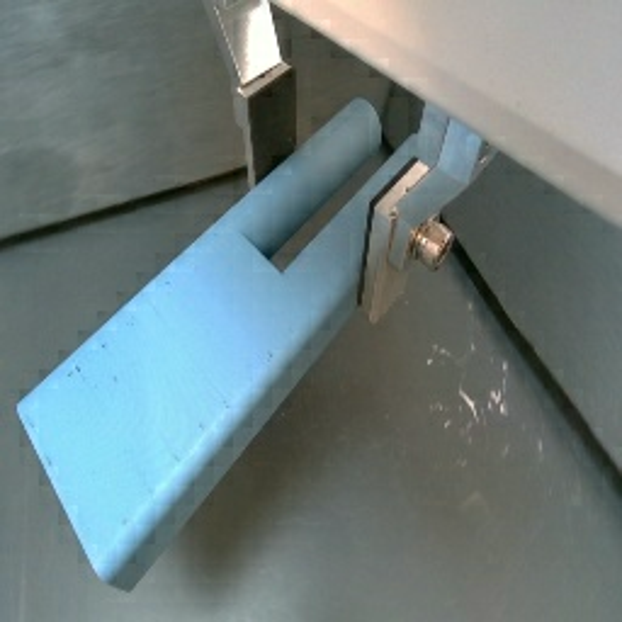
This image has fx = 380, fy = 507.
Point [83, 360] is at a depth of 111 mm.
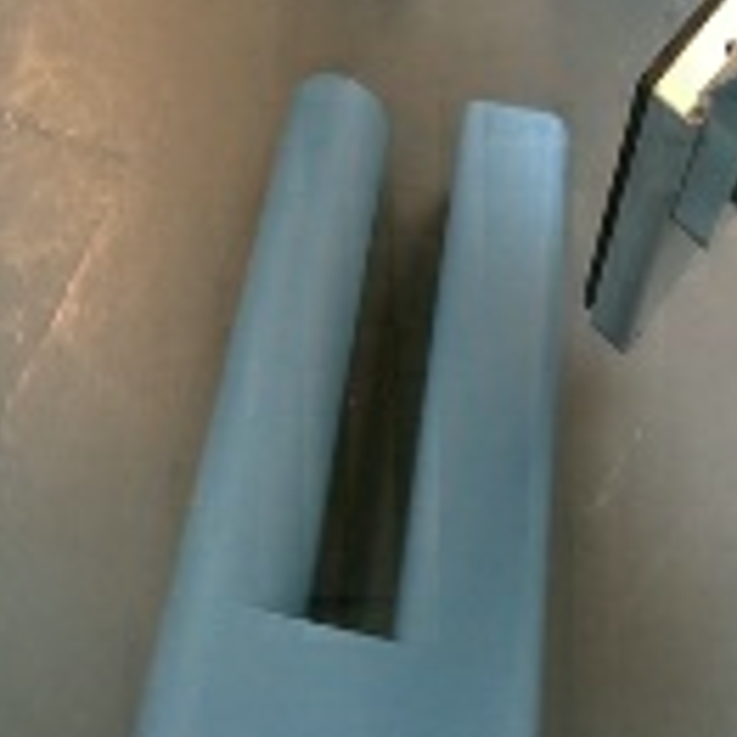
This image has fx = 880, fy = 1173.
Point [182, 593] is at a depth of 124 mm.
